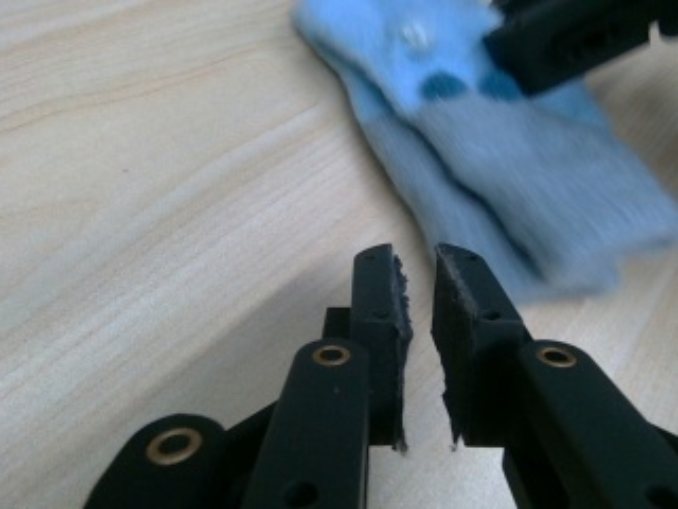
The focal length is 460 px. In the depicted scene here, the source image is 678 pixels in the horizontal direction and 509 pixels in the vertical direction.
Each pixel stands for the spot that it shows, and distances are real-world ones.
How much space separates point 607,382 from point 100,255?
0.110 metres

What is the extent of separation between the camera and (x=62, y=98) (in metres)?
0.130

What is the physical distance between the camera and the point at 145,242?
0.118m

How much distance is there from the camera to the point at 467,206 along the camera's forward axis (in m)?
0.128

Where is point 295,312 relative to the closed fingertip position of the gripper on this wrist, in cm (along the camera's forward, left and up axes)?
(0.6, 2.9, -0.7)

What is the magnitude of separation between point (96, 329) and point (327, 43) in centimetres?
10.5

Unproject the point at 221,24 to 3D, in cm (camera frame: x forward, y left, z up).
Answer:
(15.3, 3.8, 7.5)

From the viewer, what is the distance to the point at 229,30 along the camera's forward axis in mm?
153

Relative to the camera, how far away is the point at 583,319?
0.442 ft

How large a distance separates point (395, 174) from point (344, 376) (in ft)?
0.274

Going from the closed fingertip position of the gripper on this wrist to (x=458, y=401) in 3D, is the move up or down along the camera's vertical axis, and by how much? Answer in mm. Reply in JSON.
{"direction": "down", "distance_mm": 18}

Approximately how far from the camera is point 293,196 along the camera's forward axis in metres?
0.132

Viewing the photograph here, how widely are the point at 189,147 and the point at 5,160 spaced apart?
0.141ft

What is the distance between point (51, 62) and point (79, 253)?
0.060 meters

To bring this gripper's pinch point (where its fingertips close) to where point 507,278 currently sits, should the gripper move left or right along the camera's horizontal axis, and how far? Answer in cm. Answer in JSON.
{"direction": "right", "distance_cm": 2.4}

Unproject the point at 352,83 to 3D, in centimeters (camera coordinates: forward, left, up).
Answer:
(14.5, -0.5, 5.4)

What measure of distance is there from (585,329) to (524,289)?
32mm

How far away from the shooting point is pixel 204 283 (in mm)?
117

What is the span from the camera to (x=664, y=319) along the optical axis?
14.1cm

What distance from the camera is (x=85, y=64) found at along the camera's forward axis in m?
0.136

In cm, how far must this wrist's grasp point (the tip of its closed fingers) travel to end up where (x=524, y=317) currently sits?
4.2

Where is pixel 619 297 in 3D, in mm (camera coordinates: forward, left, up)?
(141, -90, -14)

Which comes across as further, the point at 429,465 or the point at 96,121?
the point at 96,121

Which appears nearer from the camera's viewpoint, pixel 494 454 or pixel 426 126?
pixel 494 454

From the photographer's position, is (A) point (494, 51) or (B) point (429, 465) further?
(A) point (494, 51)
